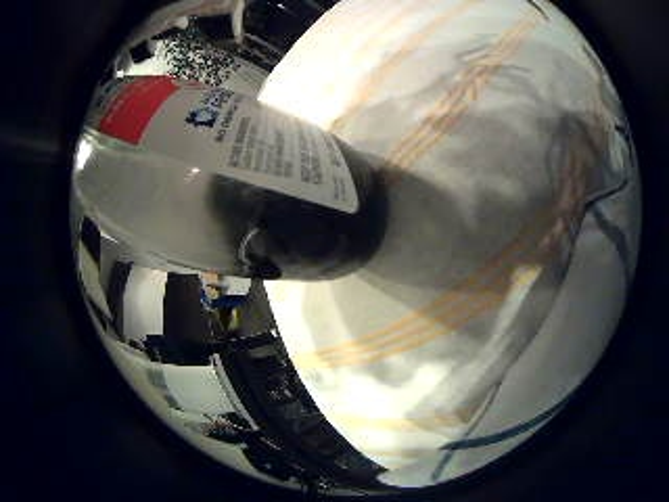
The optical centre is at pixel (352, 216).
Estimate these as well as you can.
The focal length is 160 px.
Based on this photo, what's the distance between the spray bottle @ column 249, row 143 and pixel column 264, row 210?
1.7cm

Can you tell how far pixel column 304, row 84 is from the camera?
20.0cm

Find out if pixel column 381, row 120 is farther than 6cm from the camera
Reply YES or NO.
YES

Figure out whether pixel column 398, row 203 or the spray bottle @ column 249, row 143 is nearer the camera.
the spray bottle @ column 249, row 143

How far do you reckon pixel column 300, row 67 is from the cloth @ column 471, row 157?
39.5cm

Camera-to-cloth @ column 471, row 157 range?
5.5cm

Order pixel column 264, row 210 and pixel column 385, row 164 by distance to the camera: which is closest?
pixel column 264, row 210

